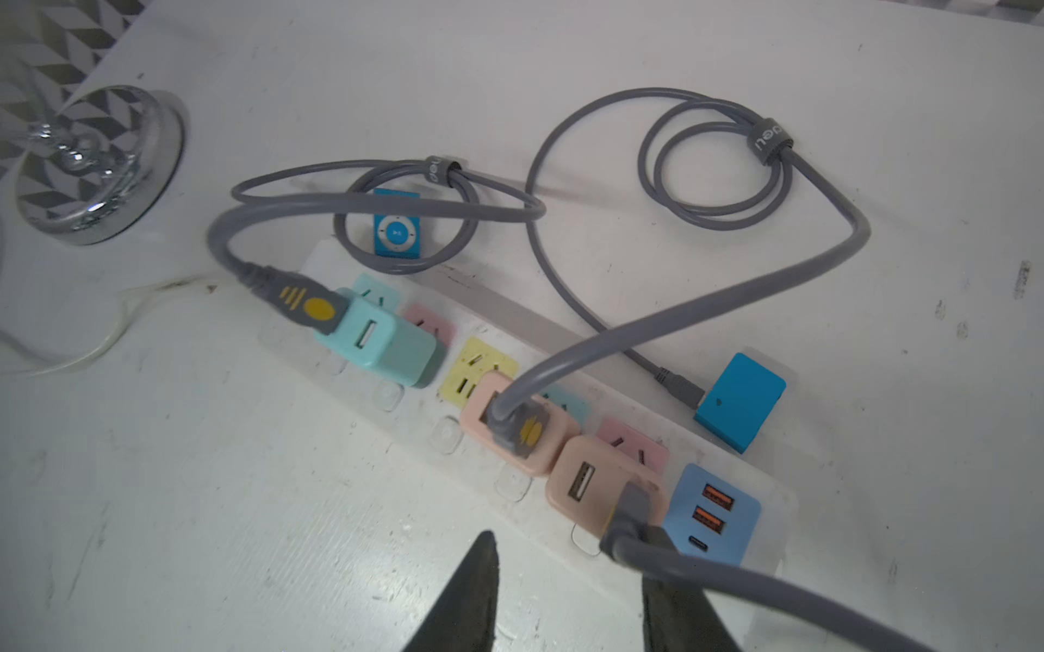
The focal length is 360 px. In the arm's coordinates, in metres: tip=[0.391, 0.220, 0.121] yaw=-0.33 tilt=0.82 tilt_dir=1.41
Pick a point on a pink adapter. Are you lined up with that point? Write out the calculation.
Pink adapter: pixel (588, 484)
Going straight down, the gripper lands at: (576, 534)
Error right in the image ≈ 0.005 m
Error up in the image ≈ 0.014 m
Image right, in the arm's axes = (cos(yaw), sin(yaw)) = (cos(-0.33), sin(-0.33)) = (0.946, -0.324)
Image up, in the arm's axes = (-sin(yaw), cos(yaw)) = (0.324, 0.946)
Move = error right × image right + error up × image up = 0.005 × (0.946, -0.324) + 0.014 × (0.324, 0.946) = (0.009, 0.012) m
New position = tip + move = (0.391, 0.220) + (0.009, 0.012) = (0.400, 0.232) m
Length of the move = √(0.009² + 0.012²) = 0.015 m
Lined up (within 0.02 m)? 0.015 < 0.02, so yes
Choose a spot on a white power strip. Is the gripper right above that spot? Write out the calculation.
White power strip: pixel (389, 396)
Going straight down, the gripper lands at: (576, 534)
Error right in the image ≈ -0.102 m
Error up in the image ≈ 0.053 m
Image right, in the arm's axes = (cos(yaw), sin(yaw)) = (cos(-0.33), sin(-0.33)) = (0.946, -0.324)
Image up, in the arm's axes = (-sin(yaw), cos(yaw)) = (0.324, 0.946)
Move = error right × image right + error up × image up = -0.102 × (0.946, -0.324) + 0.053 × (0.324, 0.946) = (-0.079, 0.083) m
New position = tip + move = (0.391, 0.220) + (-0.079, 0.083) = (0.312, 0.303) m
Length of the move = √((-0.079)² + 0.083²) = 0.115 m
Lined up (within 0.02 m)? 0.115 ≥ 0.02, so no
